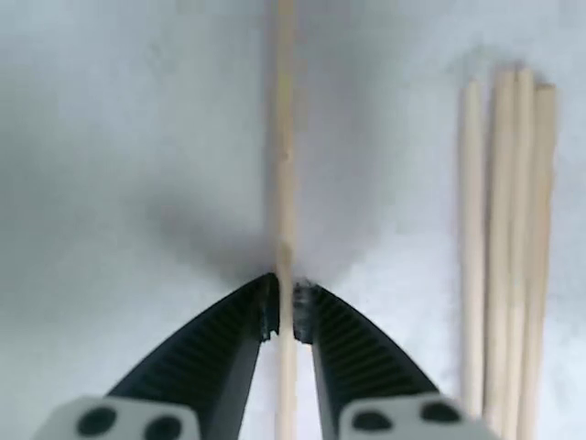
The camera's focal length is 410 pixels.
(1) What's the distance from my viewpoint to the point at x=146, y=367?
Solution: ~3.6 in
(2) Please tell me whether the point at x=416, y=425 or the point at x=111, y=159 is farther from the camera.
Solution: the point at x=111, y=159
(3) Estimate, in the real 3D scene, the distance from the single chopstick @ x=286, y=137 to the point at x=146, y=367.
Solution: ~2.8 in
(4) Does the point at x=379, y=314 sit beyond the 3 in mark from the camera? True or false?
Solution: true
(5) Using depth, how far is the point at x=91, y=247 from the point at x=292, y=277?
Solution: ~2.5 in
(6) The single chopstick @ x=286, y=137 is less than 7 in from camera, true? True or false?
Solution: true
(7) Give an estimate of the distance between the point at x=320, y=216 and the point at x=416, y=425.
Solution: ~2.8 in
